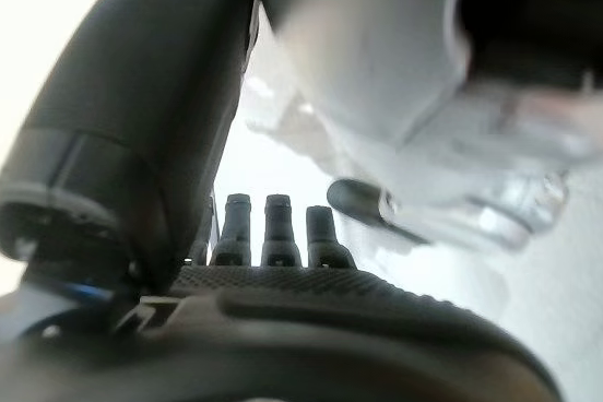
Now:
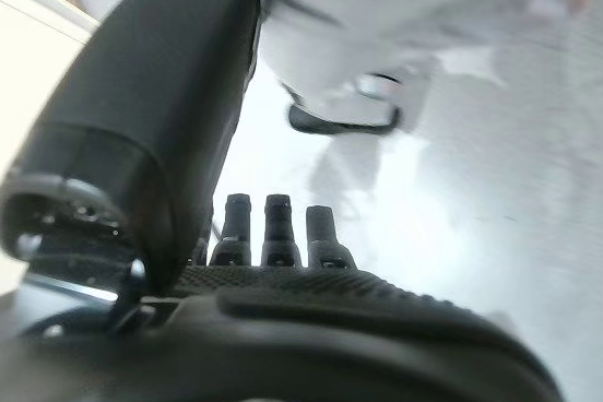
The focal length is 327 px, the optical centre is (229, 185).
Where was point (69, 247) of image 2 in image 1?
on the gripper
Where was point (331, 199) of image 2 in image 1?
hidden
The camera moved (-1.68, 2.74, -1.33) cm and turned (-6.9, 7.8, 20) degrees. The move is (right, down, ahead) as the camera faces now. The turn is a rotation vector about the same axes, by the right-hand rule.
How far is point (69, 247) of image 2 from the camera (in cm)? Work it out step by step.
In image 1: it moves with the camera, so can't triangulate
Estimated depth ≈ 5.6 cm
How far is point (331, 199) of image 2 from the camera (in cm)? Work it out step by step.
In image 1: hidden, so can't triangulate
Estimated depth ≈ 75.5 cm
